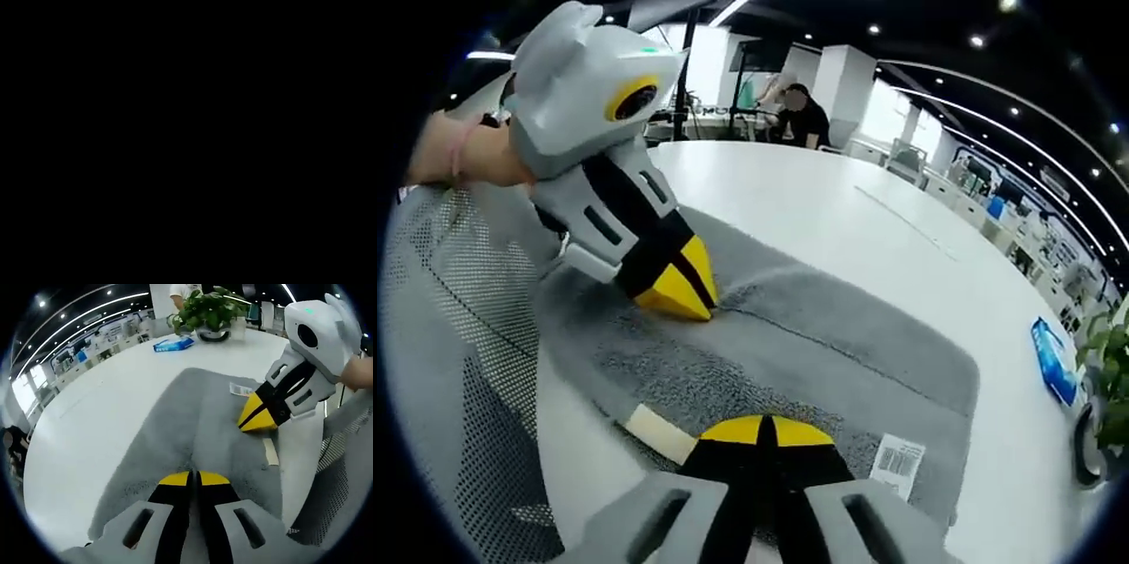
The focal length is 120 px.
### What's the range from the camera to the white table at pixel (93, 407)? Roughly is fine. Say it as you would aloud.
Ten inches

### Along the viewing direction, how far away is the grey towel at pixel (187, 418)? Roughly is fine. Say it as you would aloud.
Seven inches

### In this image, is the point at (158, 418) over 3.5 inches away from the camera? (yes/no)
Yes

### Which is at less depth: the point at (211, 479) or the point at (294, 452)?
The point at (211, 479)

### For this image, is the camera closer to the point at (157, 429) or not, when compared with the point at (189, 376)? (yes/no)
Yes

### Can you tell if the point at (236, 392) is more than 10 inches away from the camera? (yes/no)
No

